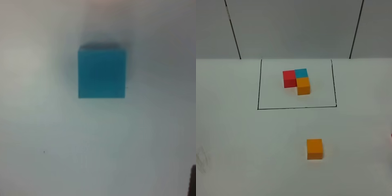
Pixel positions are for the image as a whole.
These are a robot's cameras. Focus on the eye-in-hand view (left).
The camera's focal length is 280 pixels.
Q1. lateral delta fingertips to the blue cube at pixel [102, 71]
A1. right 1.5 cm

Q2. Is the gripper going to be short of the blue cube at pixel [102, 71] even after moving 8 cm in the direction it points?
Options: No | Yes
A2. Yes

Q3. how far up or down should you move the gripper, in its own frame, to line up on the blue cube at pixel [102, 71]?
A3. up 1.7 cm

